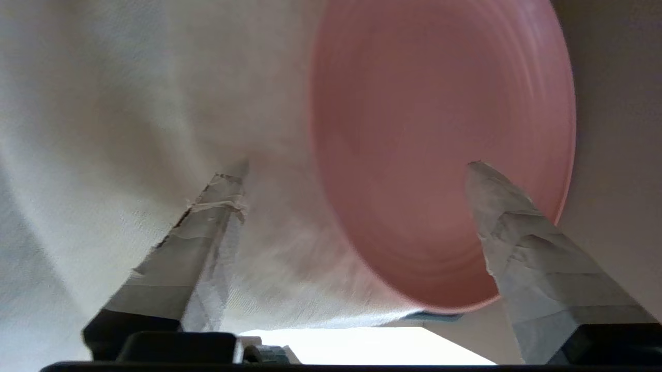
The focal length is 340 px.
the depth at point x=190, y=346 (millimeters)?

60

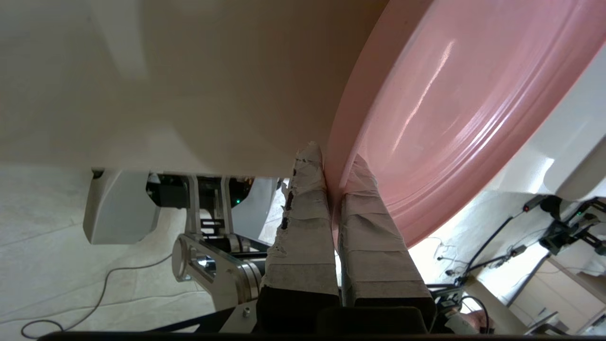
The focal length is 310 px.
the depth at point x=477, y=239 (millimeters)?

2684

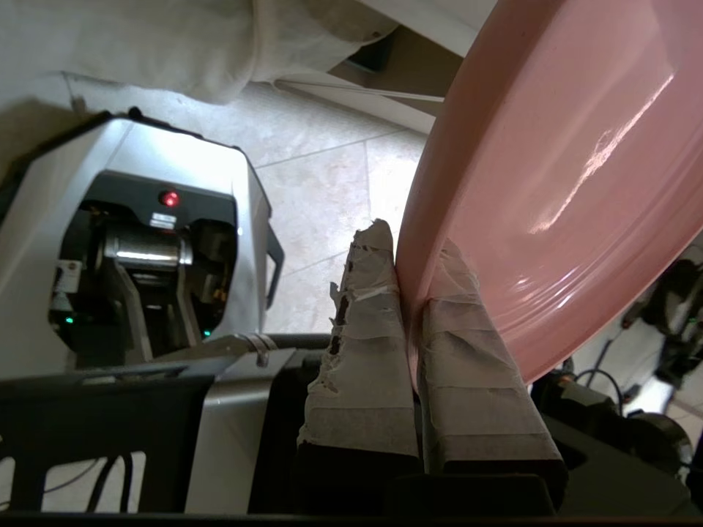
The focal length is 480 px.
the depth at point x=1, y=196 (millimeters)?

779

